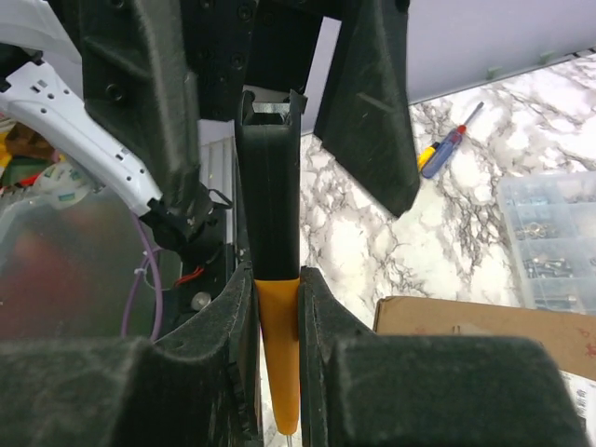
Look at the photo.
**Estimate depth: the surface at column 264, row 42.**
Approximately 16.2 centimetres.

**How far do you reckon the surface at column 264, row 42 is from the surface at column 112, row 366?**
Approximately 16.0 centimetres.

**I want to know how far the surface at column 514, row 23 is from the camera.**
Approximately 65.6 centimetres.

